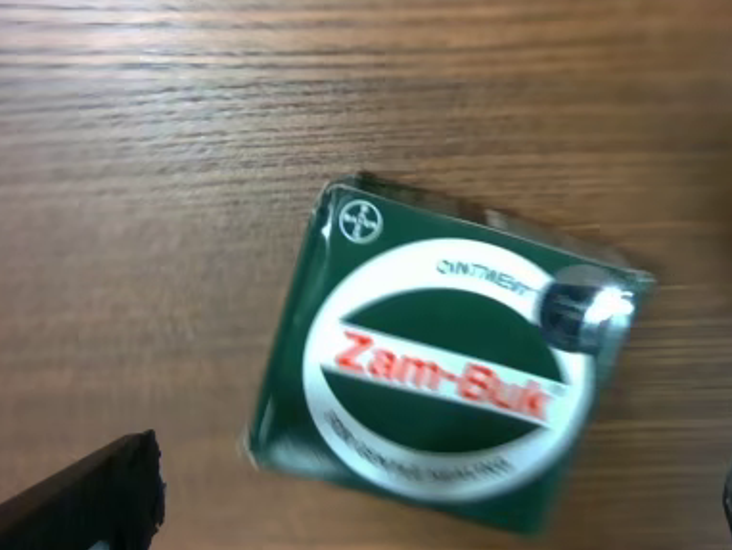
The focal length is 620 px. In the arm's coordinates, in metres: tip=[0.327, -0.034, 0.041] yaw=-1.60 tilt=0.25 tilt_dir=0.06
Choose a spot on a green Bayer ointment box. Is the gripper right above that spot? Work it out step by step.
Green Bayer ointment box: at (460, 311)
Spot straight below the gripper: (447, 388)
Gap right in the image ~ 0.003 m
Gap up in the image ~ 0.016 m
Image right, in the arm's axes = (cos(yaw), sin(yaw)) = (cos(-1.60), sin(-1.60)) = (-0.029, -1.000)
Image up, in the arm's axes = (-sin(yaw), cos(yaw)) = (1.000, -0.029)
Move = gap right * image right + gap up * image up = 0.003 * (-0.029, -1.000) + 0.016 * (1.000, -0.029) = (0.016, -0.003) m
Goal = tip + move = (0.327, -0.034) + (0.016, -0.003) = (0.343, -0.037) m
Length of the move = sqrt(0.016**2 + (-0.003)**2) = 0.016 m
Lined up (within 0.02 m)? 0.016 < 0.02, so yes
